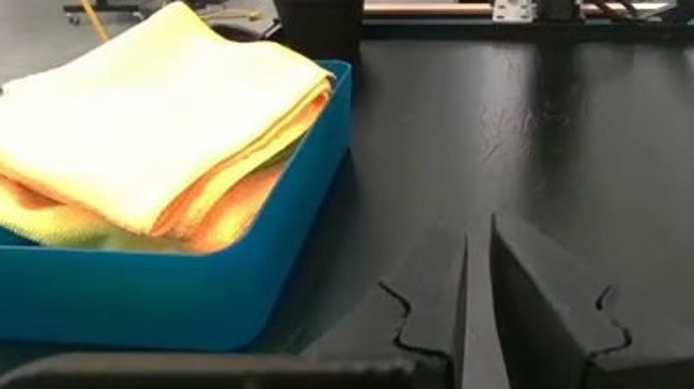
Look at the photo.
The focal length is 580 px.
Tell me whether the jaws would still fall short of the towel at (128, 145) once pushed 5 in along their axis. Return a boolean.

True

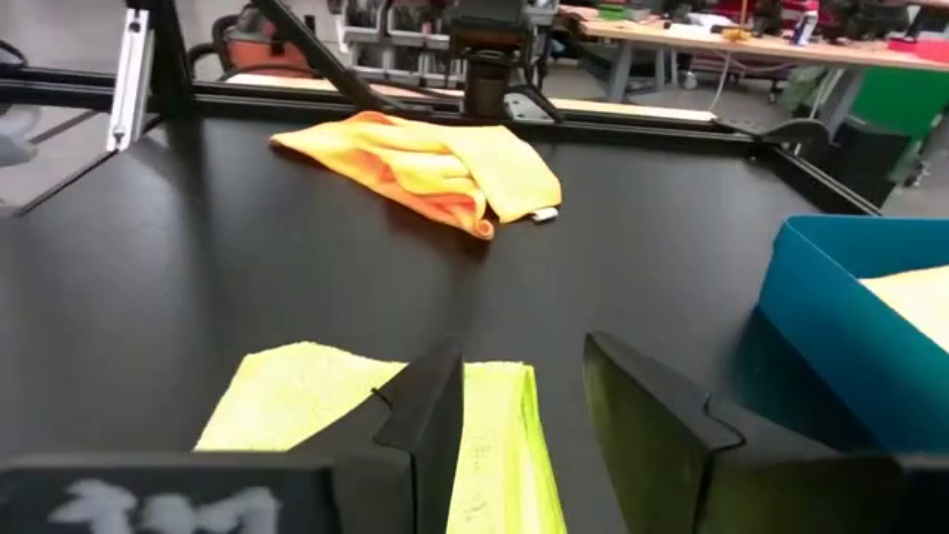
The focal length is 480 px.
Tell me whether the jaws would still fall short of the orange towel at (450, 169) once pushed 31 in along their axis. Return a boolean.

False

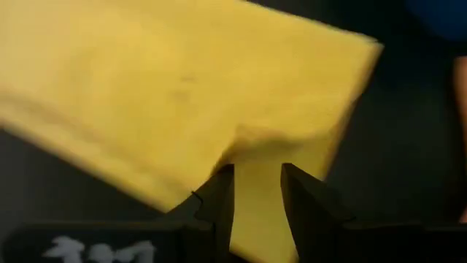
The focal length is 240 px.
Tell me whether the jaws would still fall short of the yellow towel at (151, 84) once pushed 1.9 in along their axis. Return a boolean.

True

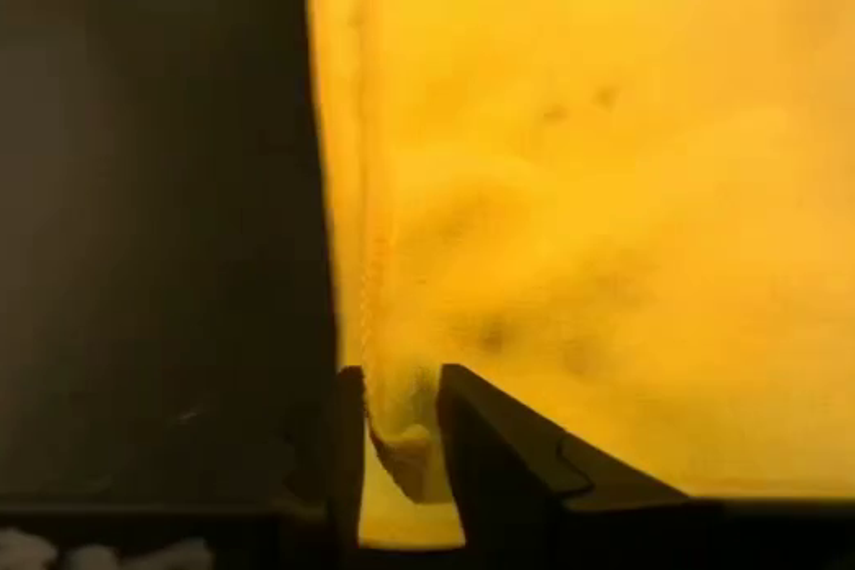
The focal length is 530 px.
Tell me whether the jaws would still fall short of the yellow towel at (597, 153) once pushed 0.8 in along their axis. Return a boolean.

True

